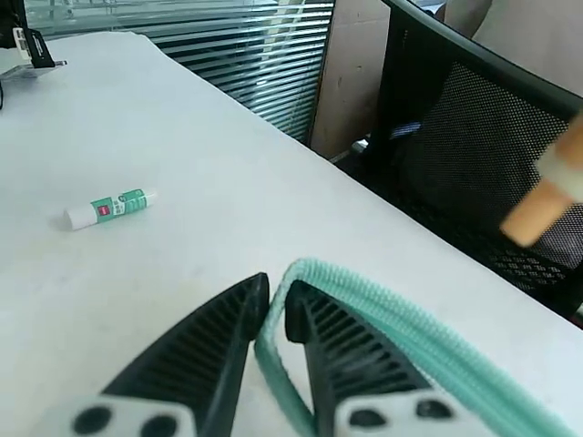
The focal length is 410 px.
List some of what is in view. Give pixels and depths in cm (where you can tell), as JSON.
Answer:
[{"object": "blurred orange stub", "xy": [545, 196]}, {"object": "glue stick", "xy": [108, 208], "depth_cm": 29.6}]

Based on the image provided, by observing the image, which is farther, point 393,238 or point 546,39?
point 546,39

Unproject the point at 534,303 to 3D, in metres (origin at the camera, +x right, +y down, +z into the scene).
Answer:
(0.196, 0.071, 0.347)

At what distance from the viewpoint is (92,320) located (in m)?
0.255

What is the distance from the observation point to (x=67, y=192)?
300 millimetres

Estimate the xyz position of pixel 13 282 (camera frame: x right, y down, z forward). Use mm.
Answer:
(-180, 40, 257)

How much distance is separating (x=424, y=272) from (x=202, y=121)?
0.235 metres

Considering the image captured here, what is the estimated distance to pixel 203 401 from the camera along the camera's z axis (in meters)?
0.082

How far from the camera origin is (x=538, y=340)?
0.328m

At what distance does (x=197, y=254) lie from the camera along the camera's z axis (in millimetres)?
295

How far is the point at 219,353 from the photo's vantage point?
96 mm

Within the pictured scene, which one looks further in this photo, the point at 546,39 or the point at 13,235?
the point at 546,39

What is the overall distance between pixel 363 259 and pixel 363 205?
56 mm

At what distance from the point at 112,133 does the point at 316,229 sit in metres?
0.187

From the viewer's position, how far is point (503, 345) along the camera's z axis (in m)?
0.316

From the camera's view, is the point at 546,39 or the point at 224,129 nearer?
the point at 224,129

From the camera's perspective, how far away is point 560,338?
1.096ft

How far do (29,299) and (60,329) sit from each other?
28mm
